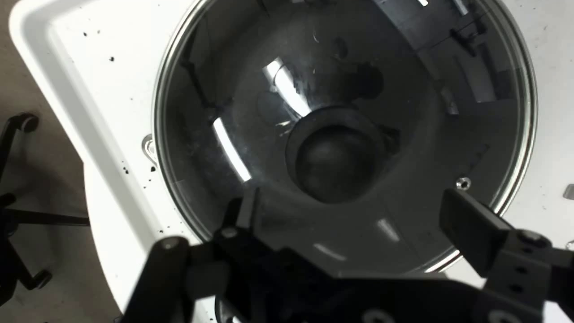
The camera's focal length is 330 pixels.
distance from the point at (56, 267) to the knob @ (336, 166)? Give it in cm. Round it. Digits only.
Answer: 172
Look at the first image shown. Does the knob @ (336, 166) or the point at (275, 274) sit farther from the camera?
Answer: knob @ (336, 166)
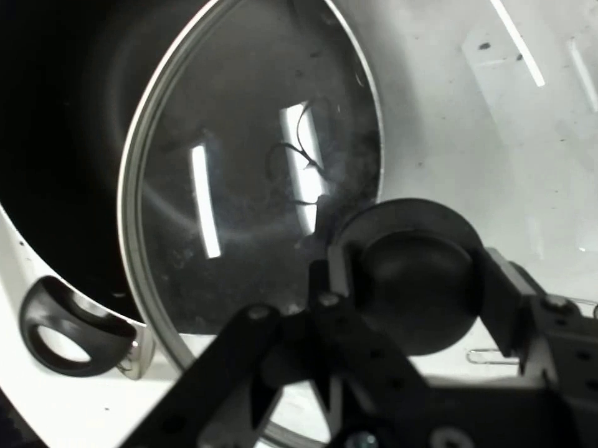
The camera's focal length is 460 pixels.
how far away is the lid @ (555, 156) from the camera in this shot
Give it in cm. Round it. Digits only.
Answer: 32
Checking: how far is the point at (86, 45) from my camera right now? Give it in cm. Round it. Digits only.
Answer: 35
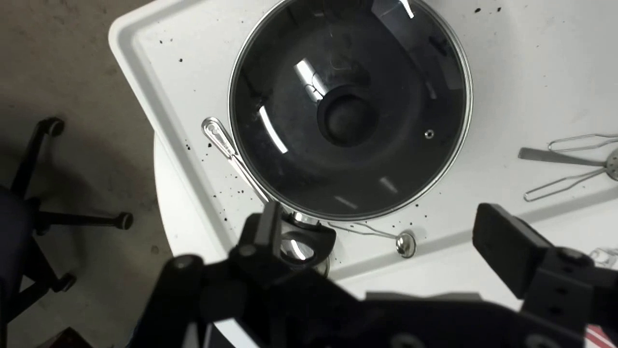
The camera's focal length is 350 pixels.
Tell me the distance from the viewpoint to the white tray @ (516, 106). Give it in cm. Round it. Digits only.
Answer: 46
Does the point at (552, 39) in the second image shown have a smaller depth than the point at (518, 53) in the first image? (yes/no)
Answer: no
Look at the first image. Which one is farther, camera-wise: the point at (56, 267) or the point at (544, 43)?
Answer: point at (56, 267)
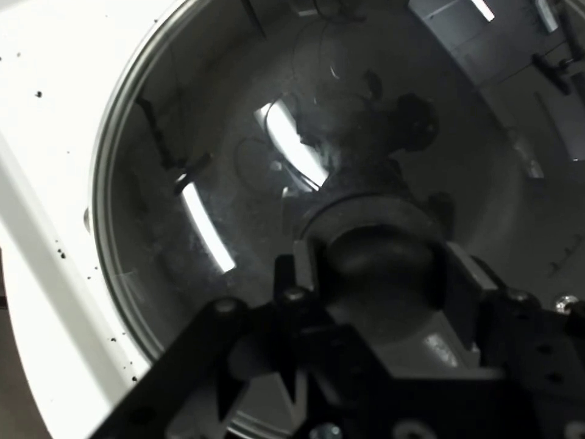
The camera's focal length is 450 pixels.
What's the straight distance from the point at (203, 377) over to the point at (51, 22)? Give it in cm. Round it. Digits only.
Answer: 30
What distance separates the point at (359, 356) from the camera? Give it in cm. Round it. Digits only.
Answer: 9
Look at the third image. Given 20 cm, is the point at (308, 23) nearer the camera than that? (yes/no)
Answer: no
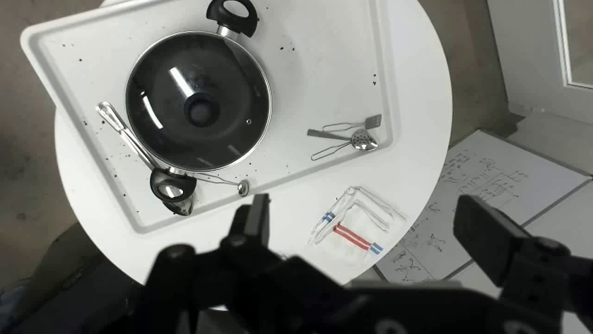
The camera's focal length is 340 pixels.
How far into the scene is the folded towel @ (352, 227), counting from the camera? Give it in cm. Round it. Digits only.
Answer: 90
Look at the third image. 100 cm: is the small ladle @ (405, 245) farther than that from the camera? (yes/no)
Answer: no
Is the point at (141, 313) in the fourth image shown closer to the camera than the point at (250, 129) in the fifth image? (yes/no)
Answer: yes
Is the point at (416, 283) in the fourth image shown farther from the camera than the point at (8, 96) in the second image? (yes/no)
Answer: no
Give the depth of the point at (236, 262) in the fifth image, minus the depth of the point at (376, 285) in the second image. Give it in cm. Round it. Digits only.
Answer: -5
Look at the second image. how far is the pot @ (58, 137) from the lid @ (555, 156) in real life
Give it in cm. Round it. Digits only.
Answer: 37
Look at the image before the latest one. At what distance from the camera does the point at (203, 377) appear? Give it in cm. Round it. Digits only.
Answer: 9
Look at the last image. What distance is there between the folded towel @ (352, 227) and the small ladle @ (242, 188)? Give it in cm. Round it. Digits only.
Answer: 31
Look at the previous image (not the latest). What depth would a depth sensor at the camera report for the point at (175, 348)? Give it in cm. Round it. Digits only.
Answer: 10
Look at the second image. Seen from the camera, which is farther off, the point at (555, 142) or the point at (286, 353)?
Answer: point at (555, 142)
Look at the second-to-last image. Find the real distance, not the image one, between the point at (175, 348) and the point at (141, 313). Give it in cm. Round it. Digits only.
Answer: 12
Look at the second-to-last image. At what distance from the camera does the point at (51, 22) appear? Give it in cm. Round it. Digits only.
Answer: 30
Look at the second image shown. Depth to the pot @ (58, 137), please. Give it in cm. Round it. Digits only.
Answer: 36
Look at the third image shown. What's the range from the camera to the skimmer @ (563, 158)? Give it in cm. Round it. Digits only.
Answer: 48
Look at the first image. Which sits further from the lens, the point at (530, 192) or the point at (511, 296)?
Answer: point at (530, 192)
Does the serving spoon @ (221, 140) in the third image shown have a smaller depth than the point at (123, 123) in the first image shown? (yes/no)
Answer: no
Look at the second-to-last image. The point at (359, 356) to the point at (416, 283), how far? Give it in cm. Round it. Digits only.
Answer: 7
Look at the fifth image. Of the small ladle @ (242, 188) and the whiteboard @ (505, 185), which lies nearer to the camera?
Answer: small ladle
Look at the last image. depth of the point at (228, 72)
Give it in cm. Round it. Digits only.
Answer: 68
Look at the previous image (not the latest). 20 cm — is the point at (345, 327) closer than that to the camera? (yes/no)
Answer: yes
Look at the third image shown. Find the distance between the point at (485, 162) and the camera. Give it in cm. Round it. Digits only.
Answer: 49
